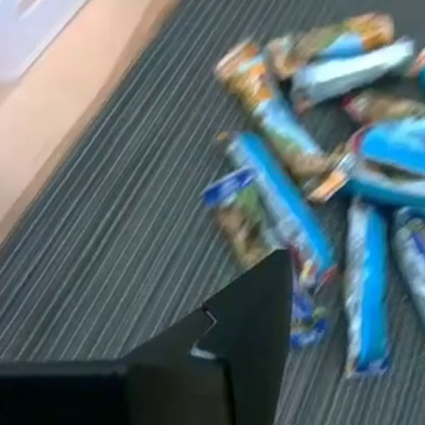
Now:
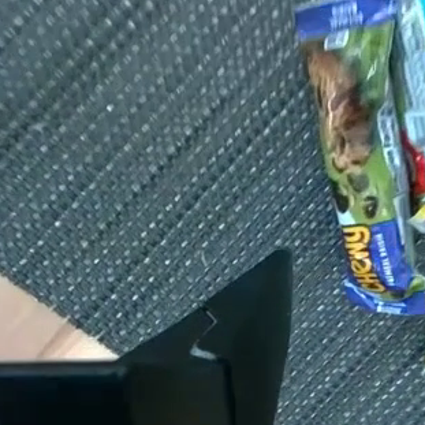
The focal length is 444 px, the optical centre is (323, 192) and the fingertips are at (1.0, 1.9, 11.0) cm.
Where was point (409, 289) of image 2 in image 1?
[314, 317]
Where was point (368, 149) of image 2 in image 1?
[264, 249]
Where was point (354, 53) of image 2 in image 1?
[240, 203]
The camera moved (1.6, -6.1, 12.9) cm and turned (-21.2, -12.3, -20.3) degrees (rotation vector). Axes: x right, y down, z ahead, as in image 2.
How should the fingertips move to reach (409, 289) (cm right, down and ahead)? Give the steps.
Match in image 1: (314, 317)
Lens distortion: small
With the camera's turn undone = (314, 317) rotated by (21.2, 12.3, 20.3) degrees = (395, 159)
Disparity in y = 159 − 289 = -130 px
Pixels from centre = 159 − 192 = -33 px
Depth = (focal length × move down − pixels from centre × move ahead) ÷ disparity = (444 × (-6.1) − (-33) × 12.9) ÷ (-130) = (-2708.4 − (-425.7)) ÷ (-130) = -2282.7 ÷ (-130) = 17.6 cm
Right of the camera = (x − centre x) × depth ÷ focal length = (409 − 323) × 17.6 ÷ 444 = 3.4 cm
Down from the camera = (y − centre y) × depth ÷ focal length = (289 − 192) × 17.6 ÷ 444 = 3.8 cm
Offset = (right, down, depth) − fingertips = (3.4, 3.8, 17.6) − (1.0, 1.9, 11.0) = (2.4, 1.9, 6.6) cm
Would closing now pinch that exact spot? no
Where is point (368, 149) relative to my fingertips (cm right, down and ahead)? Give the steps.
Match in image 1: (264, 249)
Lens distortion: small
With the camera's turn undone = (264, 249) rotated by (21.2, 12.3, 20.3) degrees = (372, 78)
Disparity in y = 78 − 149 = -71 px
Pixels from centre = 78 − 192 = -114 px
Depth = (focal length × move down − pixels from centre × move ahead) ÷ disparity = (444 × (-6.1) − (-114) × 12.9) ÷ (-71) = (-2708.4 − (-1470.6)) ÷ (-71) = -1237.8 ÷ (-71) = 17.4 cm
Right of the camera = (x − centre x) × depth ÷ focal length = (368 − 323) × 17.4 ÷ 444 = 1.8 cm
Down from the camera = (y − centre y) × depth ÷ focal length = (149 − 192) × 17.4 ÷ 444 = -1.7 cm
Offset = (right, down, depth) − fingertips = (1.8, -1.7, 17.4) − (1.0, 1.9, 11.0) = (0.8, -3.6, 6.4) cm
Would closing now pinch that exact spot? no
